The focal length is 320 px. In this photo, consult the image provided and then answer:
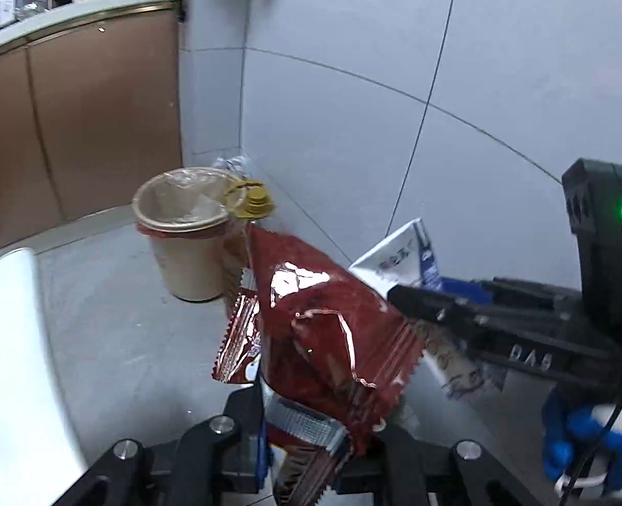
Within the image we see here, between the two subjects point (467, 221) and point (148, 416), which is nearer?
point (467, 221)

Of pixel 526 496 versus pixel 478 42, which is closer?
pixel 526 496

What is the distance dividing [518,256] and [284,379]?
295mm

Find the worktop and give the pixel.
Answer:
(45,23)

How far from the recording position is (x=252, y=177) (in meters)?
0.842

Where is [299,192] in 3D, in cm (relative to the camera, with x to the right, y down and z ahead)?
(-2.3, -12.5, 64.3)

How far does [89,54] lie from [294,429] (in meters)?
0.993

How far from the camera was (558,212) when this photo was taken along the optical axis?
222 millimetres

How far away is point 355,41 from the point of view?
1.242 feet

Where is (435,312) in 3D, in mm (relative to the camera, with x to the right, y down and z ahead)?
(67, 30, 157)

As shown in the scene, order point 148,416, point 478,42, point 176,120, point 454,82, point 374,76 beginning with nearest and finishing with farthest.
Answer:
point 478,42, point 454,82, point 374,76, point 148,416, point 176,120

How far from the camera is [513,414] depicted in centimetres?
29.9

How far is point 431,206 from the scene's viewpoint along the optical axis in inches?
14.23

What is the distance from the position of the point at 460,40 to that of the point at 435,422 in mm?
516

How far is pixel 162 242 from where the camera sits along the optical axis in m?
0.644

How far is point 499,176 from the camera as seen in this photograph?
0.271m

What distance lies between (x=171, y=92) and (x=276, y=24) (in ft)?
1.440

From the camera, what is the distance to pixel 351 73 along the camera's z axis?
1.348ft
